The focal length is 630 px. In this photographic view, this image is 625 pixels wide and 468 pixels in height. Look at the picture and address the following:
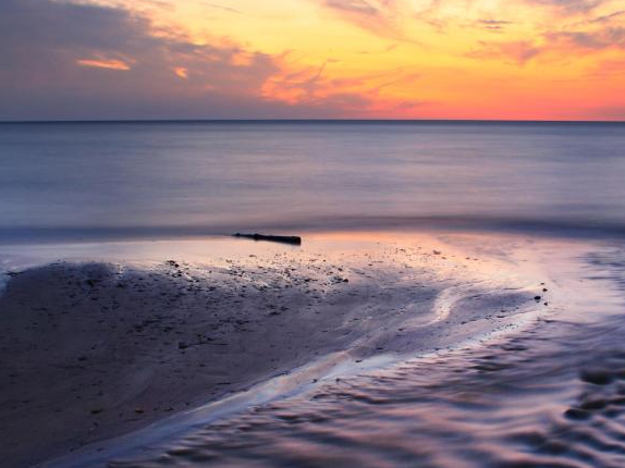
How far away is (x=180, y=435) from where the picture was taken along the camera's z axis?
568 centimetres

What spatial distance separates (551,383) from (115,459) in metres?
4.51

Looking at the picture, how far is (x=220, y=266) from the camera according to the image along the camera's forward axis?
44.0 ft

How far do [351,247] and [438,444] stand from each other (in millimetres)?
11203

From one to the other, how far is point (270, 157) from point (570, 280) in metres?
53.4

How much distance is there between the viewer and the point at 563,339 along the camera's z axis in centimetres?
833

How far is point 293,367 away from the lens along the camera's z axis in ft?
24.8

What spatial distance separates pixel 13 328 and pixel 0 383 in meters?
2.10

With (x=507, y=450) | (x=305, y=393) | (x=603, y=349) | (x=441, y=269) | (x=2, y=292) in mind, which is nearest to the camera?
(x=507, y=450)

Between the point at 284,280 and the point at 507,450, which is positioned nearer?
the point at 507,450

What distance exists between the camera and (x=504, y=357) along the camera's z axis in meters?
7.60

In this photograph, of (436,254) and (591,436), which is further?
(436,254)

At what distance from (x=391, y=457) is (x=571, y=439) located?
1598mm

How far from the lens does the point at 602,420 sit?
18.9 ft

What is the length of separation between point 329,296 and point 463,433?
209 inches

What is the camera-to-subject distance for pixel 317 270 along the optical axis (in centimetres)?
1296

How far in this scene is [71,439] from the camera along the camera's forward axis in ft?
18.6

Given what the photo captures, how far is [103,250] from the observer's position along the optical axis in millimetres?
16045

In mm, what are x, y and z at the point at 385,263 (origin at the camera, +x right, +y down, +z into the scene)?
(1622, 684, 13981)

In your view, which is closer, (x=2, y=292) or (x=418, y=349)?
(x=418, y=349)

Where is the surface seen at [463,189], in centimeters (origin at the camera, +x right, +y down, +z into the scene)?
(779, -221, 3301)

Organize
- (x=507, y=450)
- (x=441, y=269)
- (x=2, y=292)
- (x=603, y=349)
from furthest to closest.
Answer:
1. (x=441, y=269)
2. (x=2, y=292)
3. (x=603, y=349)
4. (x=507, y=450)

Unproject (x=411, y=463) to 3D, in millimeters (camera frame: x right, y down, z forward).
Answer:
(801, 1867, 5029)
